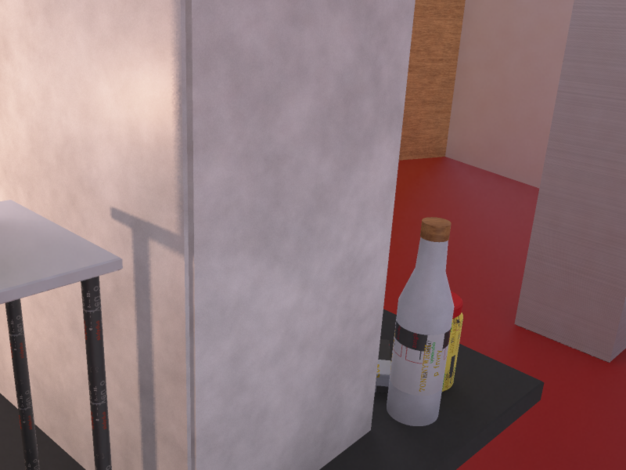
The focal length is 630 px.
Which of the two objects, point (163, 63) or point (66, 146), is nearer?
point (163, 63)

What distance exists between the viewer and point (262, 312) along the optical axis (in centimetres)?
49.5

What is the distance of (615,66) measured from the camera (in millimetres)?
1857

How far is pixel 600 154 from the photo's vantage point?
1939mm

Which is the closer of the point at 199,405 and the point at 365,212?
the point at 199,405

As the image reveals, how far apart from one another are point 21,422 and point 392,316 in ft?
1.878

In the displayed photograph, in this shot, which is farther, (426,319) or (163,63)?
(426,319)

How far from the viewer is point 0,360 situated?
0.695m

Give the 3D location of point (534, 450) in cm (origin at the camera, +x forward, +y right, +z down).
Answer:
(161.8, 56.8, 55.4)

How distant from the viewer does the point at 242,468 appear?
529 mm

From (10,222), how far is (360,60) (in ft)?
0.940

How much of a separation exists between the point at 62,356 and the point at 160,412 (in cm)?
15.2

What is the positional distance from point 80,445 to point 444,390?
1.359 ft

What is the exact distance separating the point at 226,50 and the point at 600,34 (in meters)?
1.793

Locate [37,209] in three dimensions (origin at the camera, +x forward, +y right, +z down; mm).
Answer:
(553, -242, -22)

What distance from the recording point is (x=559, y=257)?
2.102 metres

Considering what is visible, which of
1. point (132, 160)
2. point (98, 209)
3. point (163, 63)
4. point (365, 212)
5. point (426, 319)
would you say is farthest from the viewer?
point (426, 319)

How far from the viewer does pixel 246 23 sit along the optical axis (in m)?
0.405

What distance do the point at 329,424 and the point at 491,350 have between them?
62.72 inches

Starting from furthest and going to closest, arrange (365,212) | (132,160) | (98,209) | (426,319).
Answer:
(426,319) > (365,212) > (98,209) > (132,160)

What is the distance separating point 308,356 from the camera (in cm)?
56.1

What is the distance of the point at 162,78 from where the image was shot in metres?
0.397

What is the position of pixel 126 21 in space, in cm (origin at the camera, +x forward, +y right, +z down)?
(40.8, -12.1, -13.8)
